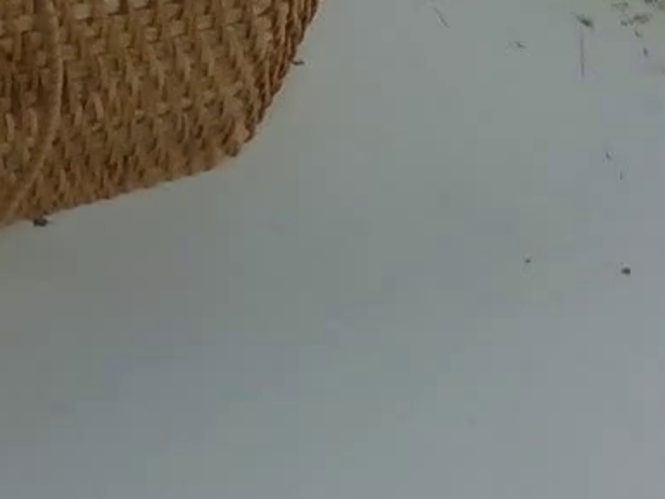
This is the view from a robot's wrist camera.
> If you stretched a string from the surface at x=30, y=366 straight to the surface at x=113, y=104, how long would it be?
0.077 meters
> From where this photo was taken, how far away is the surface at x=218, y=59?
0.410 meters
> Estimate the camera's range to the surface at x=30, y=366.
0.424 meters
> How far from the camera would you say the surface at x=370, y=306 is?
0.460 meters
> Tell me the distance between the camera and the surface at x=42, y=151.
0.408 meters
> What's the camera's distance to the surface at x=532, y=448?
0.446 meters
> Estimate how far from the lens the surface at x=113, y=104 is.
0.405 meters
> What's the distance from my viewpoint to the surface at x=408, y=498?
0.428 meters
